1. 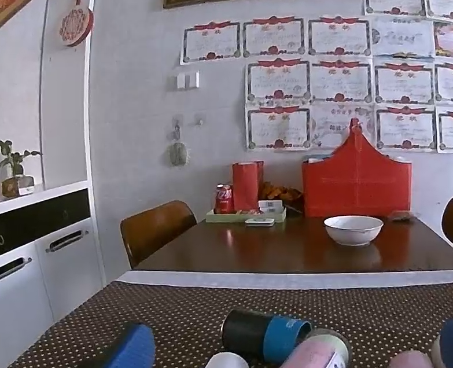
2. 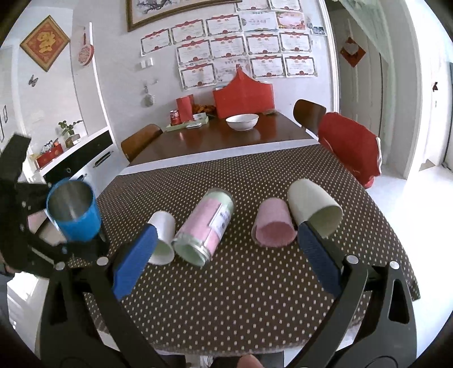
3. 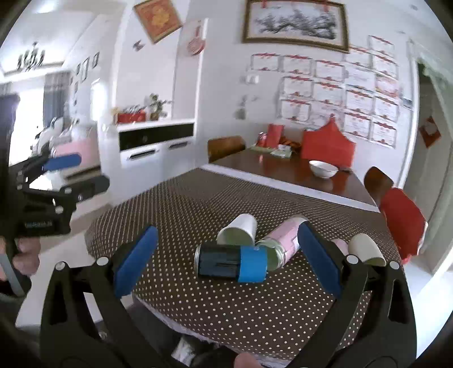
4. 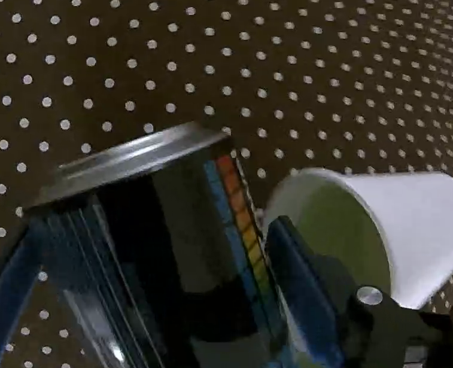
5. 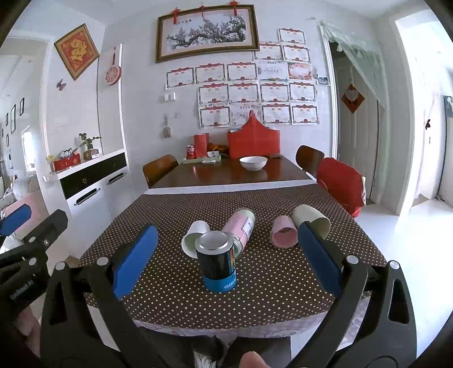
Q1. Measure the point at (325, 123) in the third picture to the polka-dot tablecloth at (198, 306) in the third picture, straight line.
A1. 1.44 m

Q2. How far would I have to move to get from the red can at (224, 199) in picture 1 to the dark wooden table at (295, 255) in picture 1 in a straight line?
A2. 0.57 m

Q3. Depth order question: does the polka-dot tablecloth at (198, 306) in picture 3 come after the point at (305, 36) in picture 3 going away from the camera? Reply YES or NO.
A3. NO

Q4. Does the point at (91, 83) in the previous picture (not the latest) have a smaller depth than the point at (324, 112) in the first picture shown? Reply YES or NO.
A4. YES

